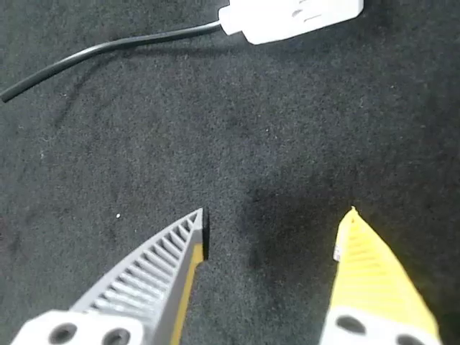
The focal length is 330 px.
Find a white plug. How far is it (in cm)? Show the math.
Location: (266, 21)
Opposite edges: (220, 22), (339, 22)
Apparent size = 339 - 220 = 119 px
Physical size ≈ 5.0 cm
Depth = focal length * physical size / apparent size = 330 * 5.0 / 119 = 13.9 cm
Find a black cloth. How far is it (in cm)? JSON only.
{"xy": [278, 134], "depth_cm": 14.2}
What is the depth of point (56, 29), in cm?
19.5
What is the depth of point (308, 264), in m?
0.132
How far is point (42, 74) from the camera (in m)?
0.190
